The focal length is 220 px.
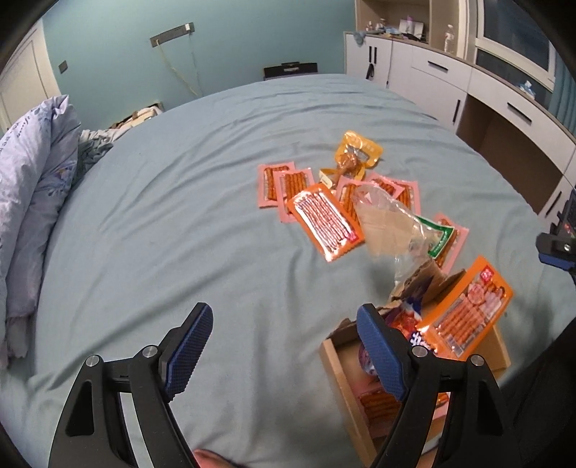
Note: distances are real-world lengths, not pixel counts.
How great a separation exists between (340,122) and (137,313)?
0.59 metres

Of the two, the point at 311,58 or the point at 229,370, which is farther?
the point at 311,58

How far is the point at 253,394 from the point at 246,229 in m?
0.22

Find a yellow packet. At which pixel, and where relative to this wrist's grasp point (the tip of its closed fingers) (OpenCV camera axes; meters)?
(356, 153), offset (0.135, -0.207, 0.248)

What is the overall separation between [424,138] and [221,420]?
0.68m

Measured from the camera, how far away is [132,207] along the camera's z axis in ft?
1.26

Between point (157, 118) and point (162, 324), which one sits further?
point (157, 118)

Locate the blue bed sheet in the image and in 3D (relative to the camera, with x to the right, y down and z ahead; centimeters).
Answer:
(180, 216), at (-18.1, -4.9, 35.1)

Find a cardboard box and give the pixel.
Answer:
(346, 374)

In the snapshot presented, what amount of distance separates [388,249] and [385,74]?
167.3cm

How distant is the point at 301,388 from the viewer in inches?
7.76

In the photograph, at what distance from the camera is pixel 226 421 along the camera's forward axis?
0.18m

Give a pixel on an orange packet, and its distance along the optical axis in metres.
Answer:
(468, 317), 0.148 metres

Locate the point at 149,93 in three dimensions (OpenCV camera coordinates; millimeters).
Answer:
(-1200, -1340, 1345)

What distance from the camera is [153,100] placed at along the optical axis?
4.628 ft

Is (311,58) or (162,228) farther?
(311,58)

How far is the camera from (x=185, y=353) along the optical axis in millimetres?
76

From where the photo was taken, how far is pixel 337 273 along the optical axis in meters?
0.27

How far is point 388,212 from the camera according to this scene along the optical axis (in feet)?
0.57

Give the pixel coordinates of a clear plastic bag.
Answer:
[387,220]

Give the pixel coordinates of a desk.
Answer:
(468, 90)

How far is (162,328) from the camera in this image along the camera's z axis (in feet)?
0.79

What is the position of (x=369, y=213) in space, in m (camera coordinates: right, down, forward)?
(0.075, -0.028, 0.187)
